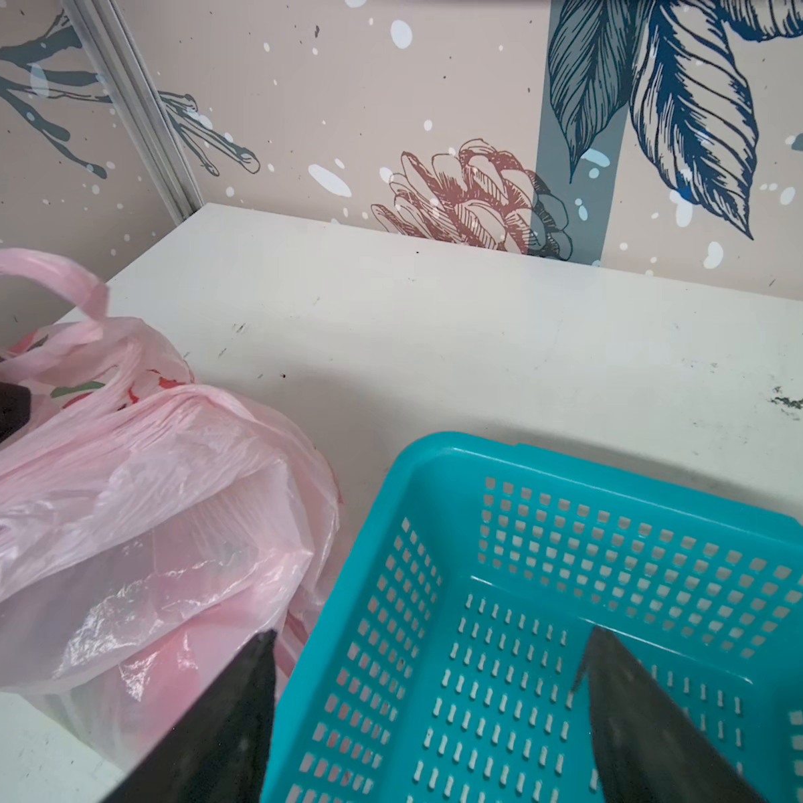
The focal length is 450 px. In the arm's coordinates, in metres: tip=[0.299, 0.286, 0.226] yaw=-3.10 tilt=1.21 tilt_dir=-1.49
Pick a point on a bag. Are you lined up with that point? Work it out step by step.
Bag: at (105, 500)
Spot straight below the gripper: (467, 765)
Offset right in the picture ~ -0.116 m
Offset up in the picture ~ 0.055 m
Picture right, in the arm's axes = (cos(yaw), sin(yaw)) = (cos(-3.10), sin(-3.10)) = (-0.999, -0.042)
Picture up, in the arm's axes = (-sin(yaw), cos(yaw)) = (0.042, -0.999)
Move = offset right * picture right + offset up * picture up = -0.116 * (-0.999, -0.042) + 0.055 * (0.042, -0.999) = (0.118, -0.050) m
Goal = tip + move = (0.299, 0.286) + (0.118, -0.050) = (0.417, 0.236) m
Distance to move = sqrt(0.118**2 + (-0.050)**2) = 0.128 m
Lined up (within 0.02 m)? 0.128 >= 0.02, so no
